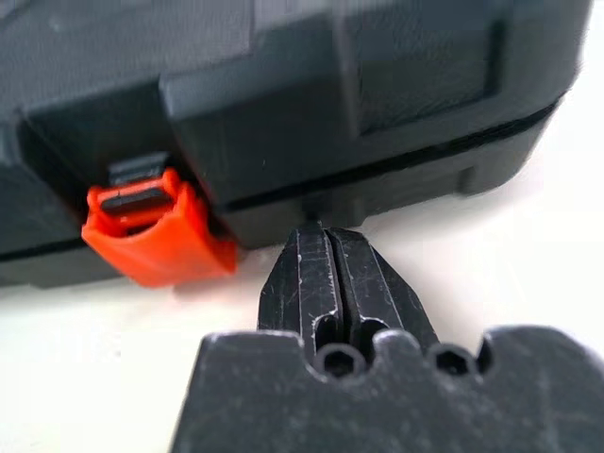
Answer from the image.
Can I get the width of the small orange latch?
Around 2.7 centimetres.

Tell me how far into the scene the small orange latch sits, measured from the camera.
Around 8.2 centimetres.

